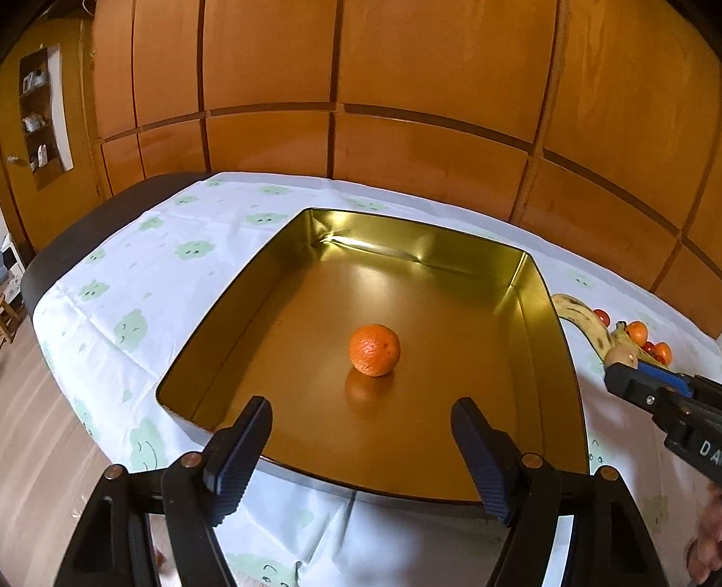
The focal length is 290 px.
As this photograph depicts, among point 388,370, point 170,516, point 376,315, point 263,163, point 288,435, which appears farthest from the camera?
point 263,163

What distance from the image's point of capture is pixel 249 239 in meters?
0.376

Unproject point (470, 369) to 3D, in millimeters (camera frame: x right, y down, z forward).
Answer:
(96, 65, 237)

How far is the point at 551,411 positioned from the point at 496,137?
1.464 feet

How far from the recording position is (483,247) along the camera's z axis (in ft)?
1.038

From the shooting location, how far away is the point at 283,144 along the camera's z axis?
1.884ft

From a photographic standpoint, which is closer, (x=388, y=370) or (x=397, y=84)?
(x=388, y=370)

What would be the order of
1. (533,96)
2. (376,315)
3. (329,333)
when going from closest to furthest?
1. (329,333)
2. (376,315)
3. (533,96)

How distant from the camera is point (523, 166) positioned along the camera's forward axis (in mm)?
429

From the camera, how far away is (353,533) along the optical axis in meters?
0.134

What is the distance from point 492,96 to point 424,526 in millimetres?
569

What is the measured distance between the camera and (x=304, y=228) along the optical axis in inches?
13.40

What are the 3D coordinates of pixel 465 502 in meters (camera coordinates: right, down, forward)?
(0.051, 0.099, 0.108)

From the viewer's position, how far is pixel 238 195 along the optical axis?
0.501 m

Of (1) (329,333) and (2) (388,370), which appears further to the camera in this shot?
(1) (329,333)

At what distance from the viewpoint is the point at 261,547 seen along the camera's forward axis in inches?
4.81

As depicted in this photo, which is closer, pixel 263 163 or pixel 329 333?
pixel 329 333

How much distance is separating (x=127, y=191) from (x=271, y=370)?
79.2 centimetres

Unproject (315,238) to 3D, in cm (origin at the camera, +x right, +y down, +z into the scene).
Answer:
(-5.7, -6.9, 36.1)

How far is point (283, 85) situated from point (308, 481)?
25.98 inches

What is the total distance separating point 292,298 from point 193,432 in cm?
17.1

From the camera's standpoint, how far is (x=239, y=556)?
0.119m

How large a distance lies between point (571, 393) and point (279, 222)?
1.346 feet
